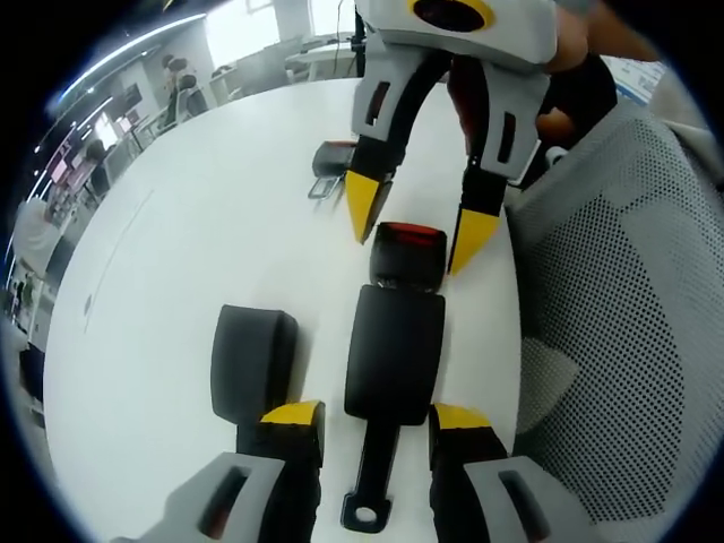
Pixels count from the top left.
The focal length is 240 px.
estimated depth of the point at (343,339) (meters) = 0.155
which nearer the point at (389,474) vs the point at (318,129) = point at (389,474)
the point at (344,189) camera depth (meters) = 0.218
lens-to-point at (236,151) distance (meters) = 0.276
camera range to the point at (413,261) (meters) = 0.149
the point at (321,325) distance from viewpoint (meters) = 0.159
